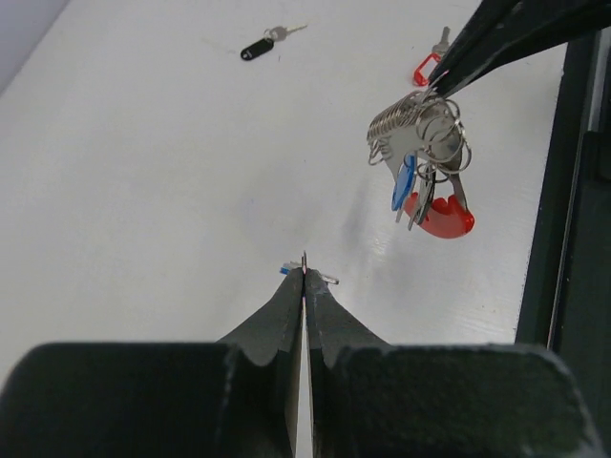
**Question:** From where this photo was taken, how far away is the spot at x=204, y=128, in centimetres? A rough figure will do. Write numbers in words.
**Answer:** Forty-six centimetres

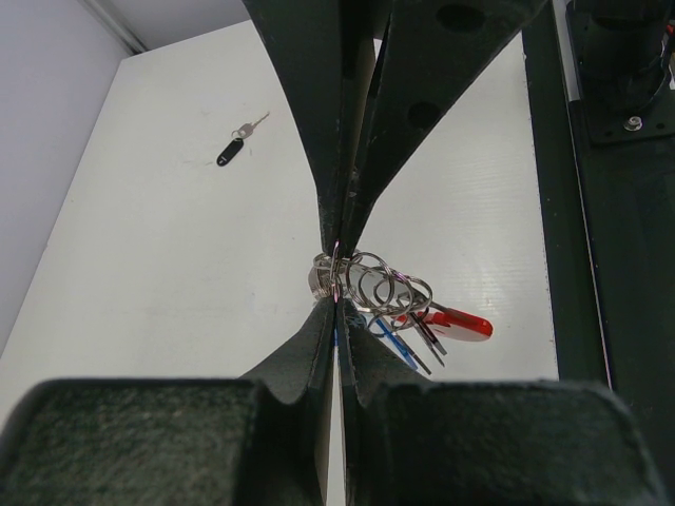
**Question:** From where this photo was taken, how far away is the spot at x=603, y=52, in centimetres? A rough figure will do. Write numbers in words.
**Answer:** Thirty-eight centimetres

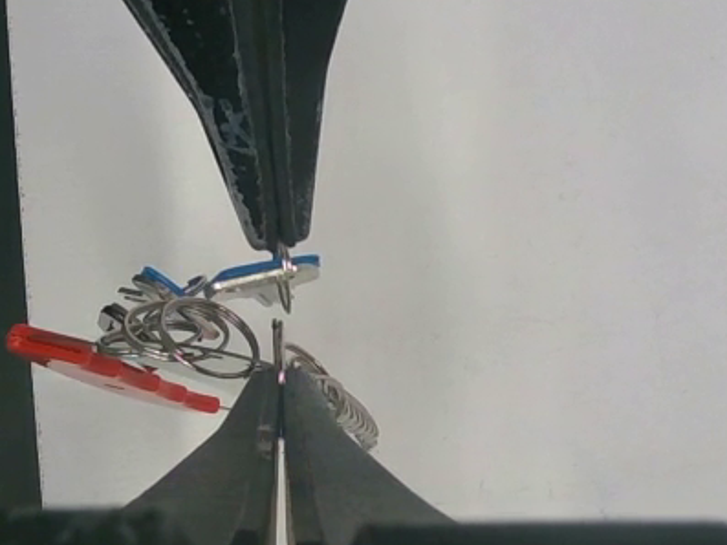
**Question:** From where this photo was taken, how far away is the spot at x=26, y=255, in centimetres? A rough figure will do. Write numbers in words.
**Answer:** Thirty-three centimetres

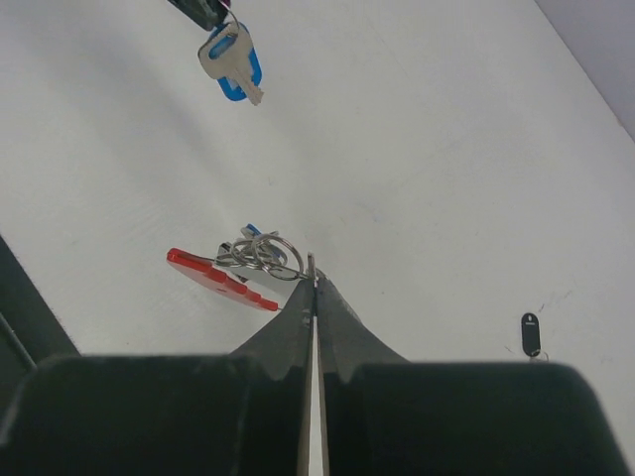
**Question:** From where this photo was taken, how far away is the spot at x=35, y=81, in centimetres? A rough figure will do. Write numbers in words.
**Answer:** Thirty-six centimetres

